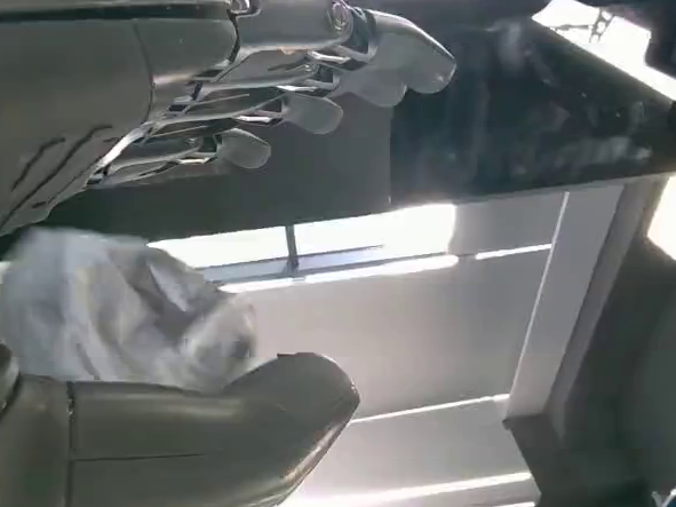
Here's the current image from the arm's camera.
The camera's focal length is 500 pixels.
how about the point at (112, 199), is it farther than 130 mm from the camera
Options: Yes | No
Yes
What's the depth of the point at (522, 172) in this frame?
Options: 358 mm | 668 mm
358 mm
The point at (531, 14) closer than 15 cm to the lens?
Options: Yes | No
No
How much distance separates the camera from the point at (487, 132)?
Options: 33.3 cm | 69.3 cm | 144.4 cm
33.3 cm
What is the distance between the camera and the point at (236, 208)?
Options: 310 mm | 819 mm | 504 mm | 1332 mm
310 mm
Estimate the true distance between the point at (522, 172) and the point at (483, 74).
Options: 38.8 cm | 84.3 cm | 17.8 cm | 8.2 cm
8.2 cm
